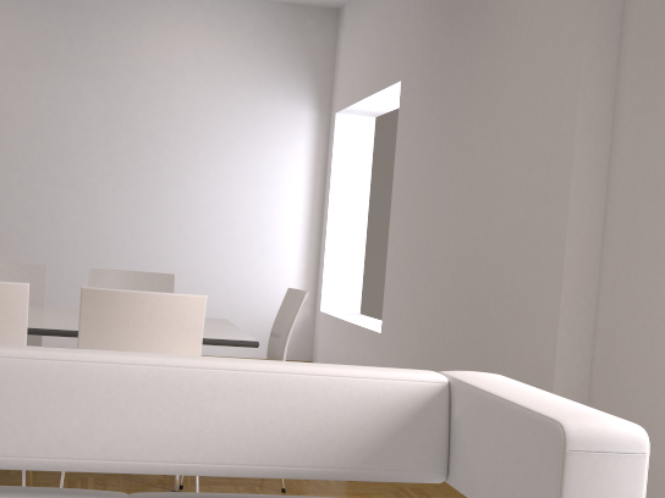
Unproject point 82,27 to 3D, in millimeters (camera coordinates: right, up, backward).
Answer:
(-2354, 2086, -10271)

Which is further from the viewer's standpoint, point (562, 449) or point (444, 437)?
point (444, 437)

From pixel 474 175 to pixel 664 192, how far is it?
76.0 inches

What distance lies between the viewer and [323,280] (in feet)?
34.7

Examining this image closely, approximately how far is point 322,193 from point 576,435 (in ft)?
29.0

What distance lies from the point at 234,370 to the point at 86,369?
34 cm

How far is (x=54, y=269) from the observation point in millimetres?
10251

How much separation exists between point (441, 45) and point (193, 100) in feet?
12.4

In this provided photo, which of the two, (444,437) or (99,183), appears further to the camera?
(99,183)

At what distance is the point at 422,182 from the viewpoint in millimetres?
7534

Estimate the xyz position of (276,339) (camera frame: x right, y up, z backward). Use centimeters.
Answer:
(-27, -45, -534)

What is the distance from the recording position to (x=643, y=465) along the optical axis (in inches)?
80.1

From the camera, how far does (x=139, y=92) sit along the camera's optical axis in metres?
10.4

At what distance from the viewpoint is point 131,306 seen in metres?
4.07

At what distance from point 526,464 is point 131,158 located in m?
8.65

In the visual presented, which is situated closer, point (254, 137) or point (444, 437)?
point (444, 437)

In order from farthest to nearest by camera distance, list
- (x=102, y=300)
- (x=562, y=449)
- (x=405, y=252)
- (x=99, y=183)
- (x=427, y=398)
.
(x=99, y=183) → (x=405, y=252) → (x=102, y=300) → (x=427, y=398) → (x=562, y=449)

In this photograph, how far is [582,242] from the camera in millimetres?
5170

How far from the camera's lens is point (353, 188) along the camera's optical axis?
418 inches

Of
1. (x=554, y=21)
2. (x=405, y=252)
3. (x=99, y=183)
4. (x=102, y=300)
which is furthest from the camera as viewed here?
(x=99, y=183)

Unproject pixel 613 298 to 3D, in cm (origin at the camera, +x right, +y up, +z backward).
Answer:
(130, -23, -502)

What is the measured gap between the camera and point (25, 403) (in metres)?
2.40

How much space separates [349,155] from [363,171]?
0.70ft
